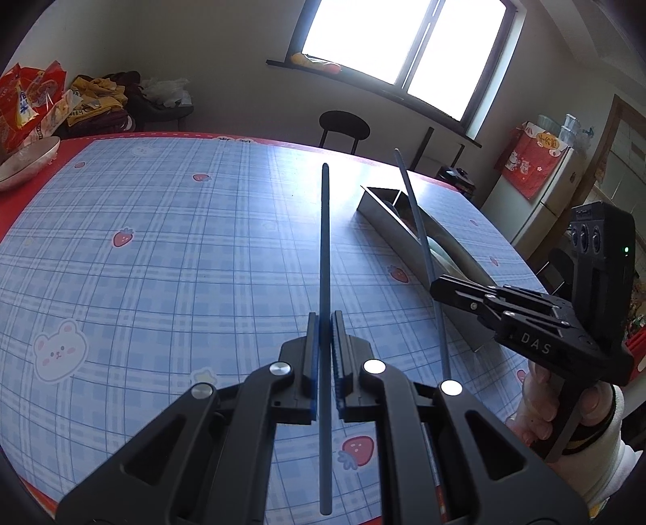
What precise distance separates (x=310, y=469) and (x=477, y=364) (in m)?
0.210

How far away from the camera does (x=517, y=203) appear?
141.0cm

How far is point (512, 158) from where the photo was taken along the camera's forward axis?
1.406 meters

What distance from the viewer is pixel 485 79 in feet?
3.904

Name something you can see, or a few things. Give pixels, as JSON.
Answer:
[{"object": "blue chopstick", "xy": [324, 250]}]

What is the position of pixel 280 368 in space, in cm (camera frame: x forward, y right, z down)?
(7.9, -1.5, 3.7)

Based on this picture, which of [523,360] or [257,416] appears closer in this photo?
[257,416]

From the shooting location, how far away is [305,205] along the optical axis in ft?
1.138

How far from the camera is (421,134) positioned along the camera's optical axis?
1.347m

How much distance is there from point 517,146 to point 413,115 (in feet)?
3.230

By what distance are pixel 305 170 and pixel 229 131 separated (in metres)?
0.892

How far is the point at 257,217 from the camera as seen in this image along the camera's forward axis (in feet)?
0.968

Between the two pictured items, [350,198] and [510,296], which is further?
[350,198]

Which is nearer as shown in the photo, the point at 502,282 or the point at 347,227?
the point at 347,227

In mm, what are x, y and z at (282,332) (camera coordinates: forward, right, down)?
(194, -32, 59)

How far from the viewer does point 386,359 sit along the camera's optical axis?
7.97 inches

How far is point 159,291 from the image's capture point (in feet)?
0.589

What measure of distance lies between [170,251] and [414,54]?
1.647 metres
